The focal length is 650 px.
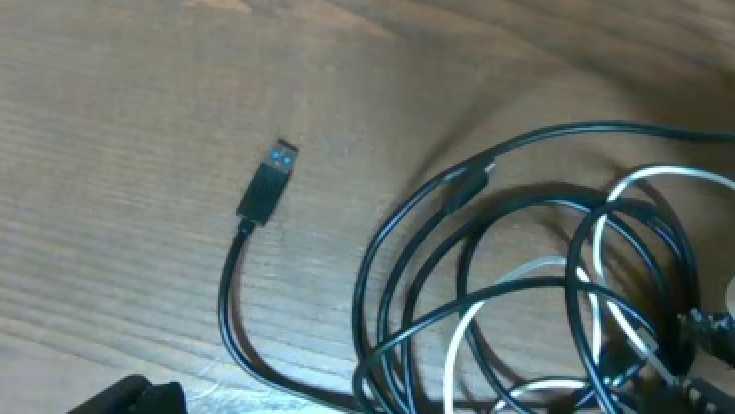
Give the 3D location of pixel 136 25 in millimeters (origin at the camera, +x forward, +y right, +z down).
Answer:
(328, -114, -91)

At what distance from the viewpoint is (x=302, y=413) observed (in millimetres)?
310

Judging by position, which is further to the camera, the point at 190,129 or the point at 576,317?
the point at 190,129

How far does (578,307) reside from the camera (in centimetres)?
28.5

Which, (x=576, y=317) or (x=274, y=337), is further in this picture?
(x=274, y=337)

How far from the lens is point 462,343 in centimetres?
31.0

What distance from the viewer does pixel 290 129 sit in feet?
1.052

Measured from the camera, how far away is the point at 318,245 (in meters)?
0.316

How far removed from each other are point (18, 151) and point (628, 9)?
0.310m

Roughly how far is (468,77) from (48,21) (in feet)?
0.690

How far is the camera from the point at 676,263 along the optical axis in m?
0.306

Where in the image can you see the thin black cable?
(226,303)

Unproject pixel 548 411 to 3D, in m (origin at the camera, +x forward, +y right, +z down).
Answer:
(0.305, 0.086, 0.097)

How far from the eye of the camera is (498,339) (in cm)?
30.9

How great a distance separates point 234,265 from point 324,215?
48mm

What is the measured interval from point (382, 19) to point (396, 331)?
152 millimetres

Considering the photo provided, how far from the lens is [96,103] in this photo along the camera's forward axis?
326mm
